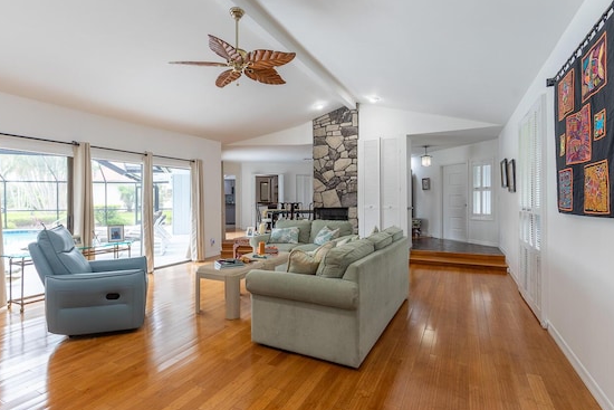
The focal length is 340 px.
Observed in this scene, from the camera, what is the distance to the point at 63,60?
350cm

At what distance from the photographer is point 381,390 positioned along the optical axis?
228 centimetres

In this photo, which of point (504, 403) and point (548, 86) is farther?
point (548, 86)

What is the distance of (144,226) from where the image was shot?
580 centimetres

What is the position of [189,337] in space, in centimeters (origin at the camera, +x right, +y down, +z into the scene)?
(-109, 122, 313)

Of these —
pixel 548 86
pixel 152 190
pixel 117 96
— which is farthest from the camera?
pixel 152 190

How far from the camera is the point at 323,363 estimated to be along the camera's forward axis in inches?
104

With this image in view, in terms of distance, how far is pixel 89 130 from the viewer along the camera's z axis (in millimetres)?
4935

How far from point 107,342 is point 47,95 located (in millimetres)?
3182

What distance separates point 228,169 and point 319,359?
31.2 ft

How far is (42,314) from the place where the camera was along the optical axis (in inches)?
151

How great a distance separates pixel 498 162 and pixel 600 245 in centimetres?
556

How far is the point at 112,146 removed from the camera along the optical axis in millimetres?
5264

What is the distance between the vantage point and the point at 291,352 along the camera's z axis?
2825mm

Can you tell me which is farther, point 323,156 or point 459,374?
point 323,156

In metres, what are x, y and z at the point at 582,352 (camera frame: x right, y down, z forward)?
(1.93, 1.03, 2.41)

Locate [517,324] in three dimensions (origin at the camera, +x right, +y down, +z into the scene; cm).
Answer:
(210, 119, 342)

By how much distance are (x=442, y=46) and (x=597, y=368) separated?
115 inches

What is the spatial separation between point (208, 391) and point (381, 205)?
5.35m

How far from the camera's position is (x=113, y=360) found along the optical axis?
2698mm

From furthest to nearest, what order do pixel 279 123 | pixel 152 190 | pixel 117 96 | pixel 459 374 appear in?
pixel 279 123 > pixel 152 190 > pixel 117 96 > pixel 459 374

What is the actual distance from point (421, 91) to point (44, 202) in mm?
5599
